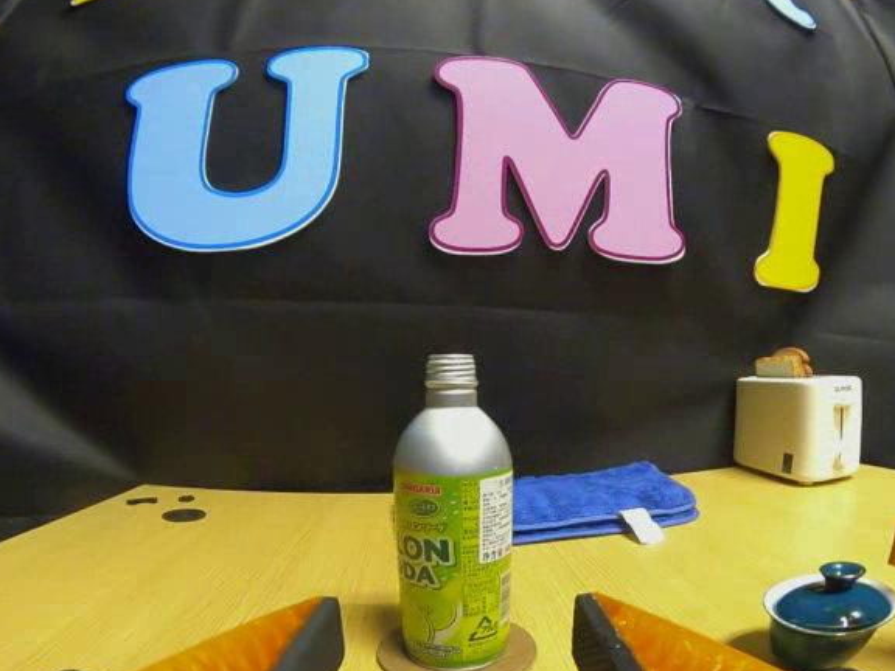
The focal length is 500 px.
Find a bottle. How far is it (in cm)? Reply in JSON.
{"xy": [449, 463], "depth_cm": 22.4}
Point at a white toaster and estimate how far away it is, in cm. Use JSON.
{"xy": [794, 412], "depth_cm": 63.2}
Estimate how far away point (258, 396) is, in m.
0.586
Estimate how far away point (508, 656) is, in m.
0.238
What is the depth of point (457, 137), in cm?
57.3
